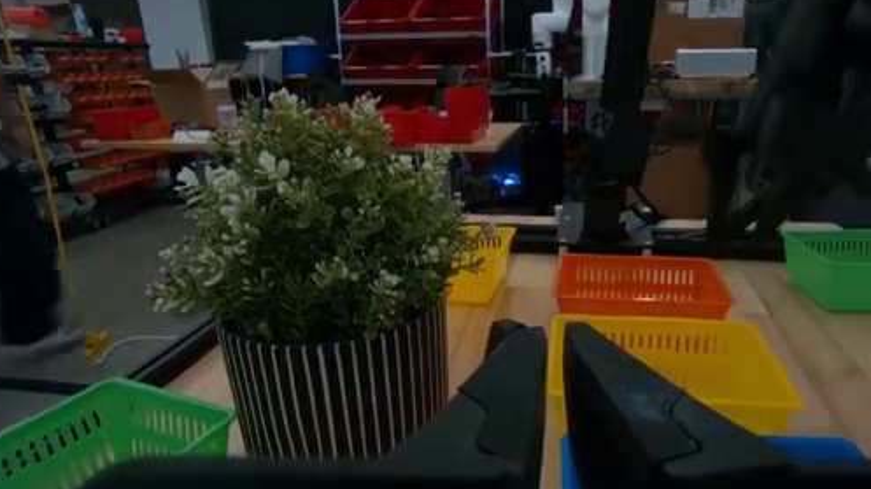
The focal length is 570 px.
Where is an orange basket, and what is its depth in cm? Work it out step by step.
Location: (608, 284)
Opposite edges: (556, 283), (726, 288)
Span in pixels = sqrt((726 - 556)^2 + (288 - 283)^2) = 170 px
True span: about 16.5 cm
Distance from the camera = focal length * true span / span in pixels = 570 * 16.5 / 170 = 55.3 cm
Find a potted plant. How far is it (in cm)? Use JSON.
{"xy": [321, 255], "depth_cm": 27.4}
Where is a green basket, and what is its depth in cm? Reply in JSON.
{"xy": [863, 269], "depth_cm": 57.2}
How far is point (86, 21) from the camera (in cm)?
295.6
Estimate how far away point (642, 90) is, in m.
0.663
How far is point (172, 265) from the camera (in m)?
0.307
